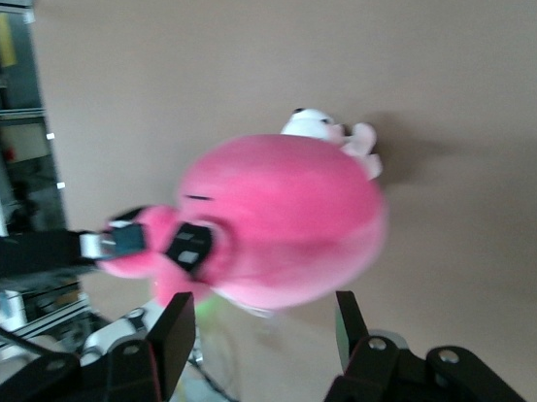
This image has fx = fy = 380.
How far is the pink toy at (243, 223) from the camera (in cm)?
30.0
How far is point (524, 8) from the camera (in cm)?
47.0
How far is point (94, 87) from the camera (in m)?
1.165
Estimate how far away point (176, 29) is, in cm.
87.8
